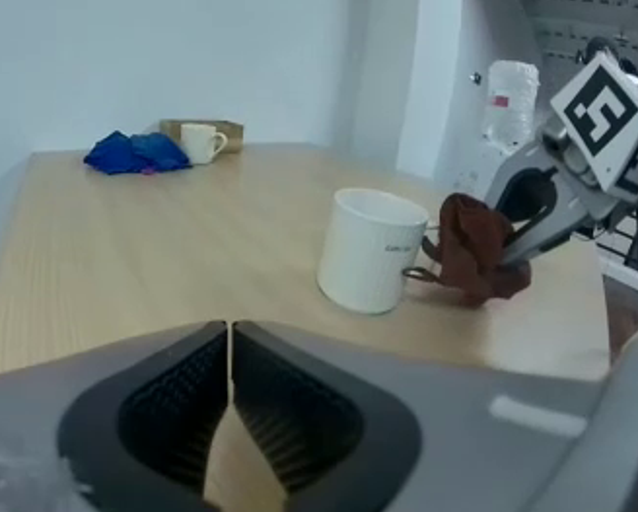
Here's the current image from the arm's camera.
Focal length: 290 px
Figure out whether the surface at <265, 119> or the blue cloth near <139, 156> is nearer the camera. The blue cloth near <139, 156>, by the look of it.
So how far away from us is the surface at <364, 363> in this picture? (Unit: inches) About 3.6in.
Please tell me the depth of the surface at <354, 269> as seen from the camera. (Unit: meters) 0.263m or so.
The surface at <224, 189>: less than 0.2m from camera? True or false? false
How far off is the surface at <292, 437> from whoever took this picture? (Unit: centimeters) It's 9.4cm away.
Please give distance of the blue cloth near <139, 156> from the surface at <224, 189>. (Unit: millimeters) Estimated: 200mm.
